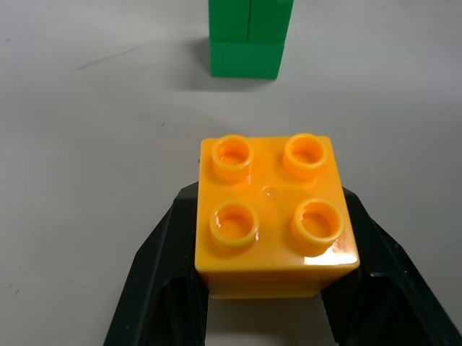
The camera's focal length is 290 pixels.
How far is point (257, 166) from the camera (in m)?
0.072
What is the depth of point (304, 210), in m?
0.063
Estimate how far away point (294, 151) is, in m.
0.074
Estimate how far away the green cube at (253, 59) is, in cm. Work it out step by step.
Actual size ≈ 3.0 cm
Endpoints: (211, 58), (280, 60)
Size in pixels = √((280 - 211)² + (60 - 58)²) = 69 px
Depth = focal length × actual size / size in pixels = 290 × 3.0 / 69 = 12.6 cm
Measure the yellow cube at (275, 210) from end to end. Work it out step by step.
Actual size ≈ 4.3 cm
Endpoints: (274, 137), (277, 297)
Size in pixels = √((277 - 274)² + (297 - 137)²) = 160 px
